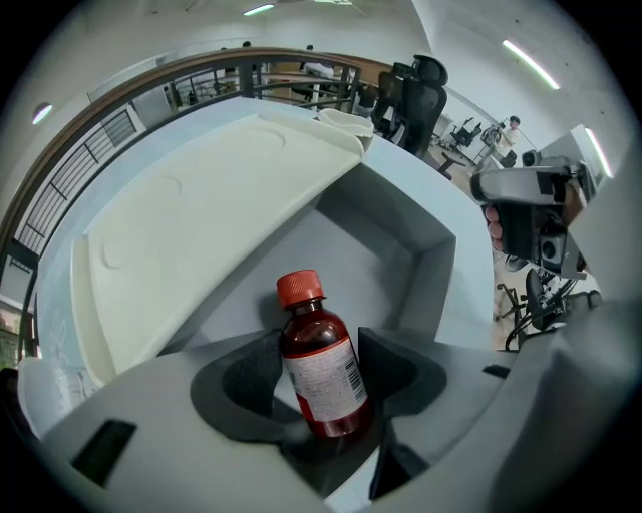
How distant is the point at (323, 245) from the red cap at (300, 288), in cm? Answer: 7.2cm.
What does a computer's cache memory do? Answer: Stores frequently used data for fast access
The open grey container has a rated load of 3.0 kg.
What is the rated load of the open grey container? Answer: The open grey container is rated for a load of 3.0 kg.
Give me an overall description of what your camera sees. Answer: A small reddish-brown bottle with a red cap and a white label is between dark gripper fingers, in front of an open grey container with a pale cream lid or panel beside it. The container is on a light-coloured table. Behind it are a railing, black office chairs, a person in the background and bright ceiling lights.
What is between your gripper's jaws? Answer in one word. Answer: Bottle
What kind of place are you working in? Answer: An indoor office or workshop-like room
